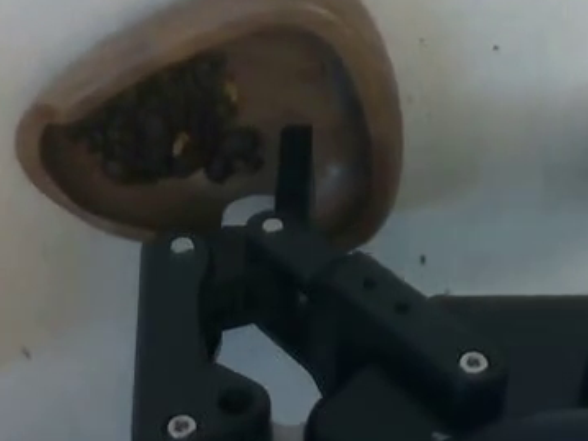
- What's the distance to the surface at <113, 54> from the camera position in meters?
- 0.239 m
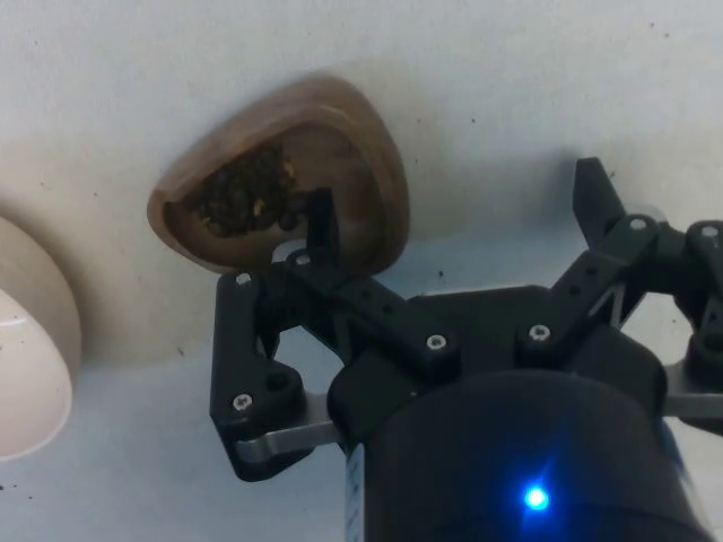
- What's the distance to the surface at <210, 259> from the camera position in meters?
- 0.267 m
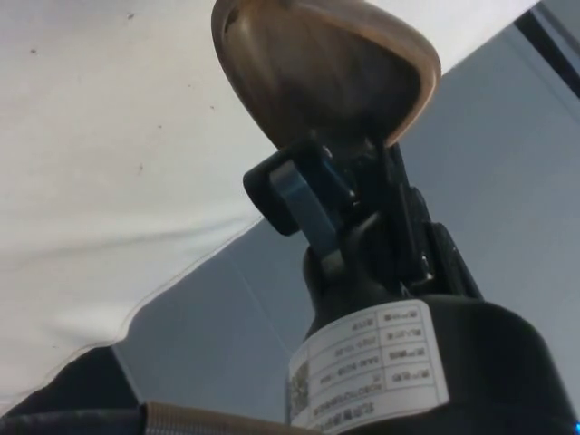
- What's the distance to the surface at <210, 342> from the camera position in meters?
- 1.108 m
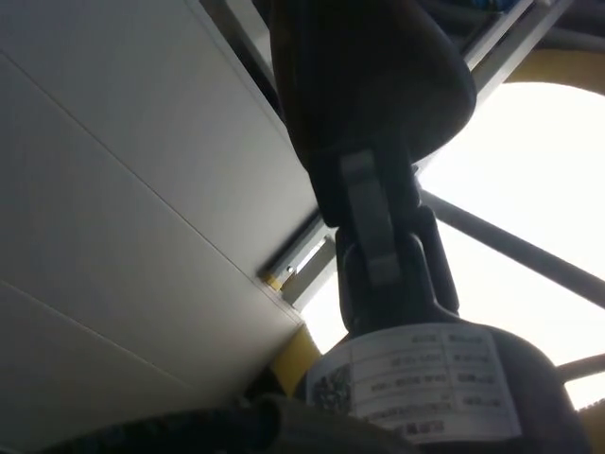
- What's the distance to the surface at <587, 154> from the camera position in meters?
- 2.150 m
